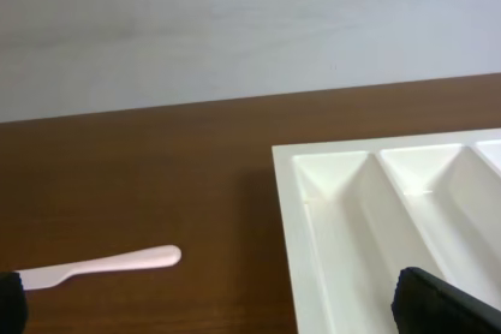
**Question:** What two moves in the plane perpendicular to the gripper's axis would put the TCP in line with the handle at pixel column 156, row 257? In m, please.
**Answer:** left: 0.048 / down: 0.154

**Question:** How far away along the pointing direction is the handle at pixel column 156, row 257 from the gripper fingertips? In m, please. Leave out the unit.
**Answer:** 0.188

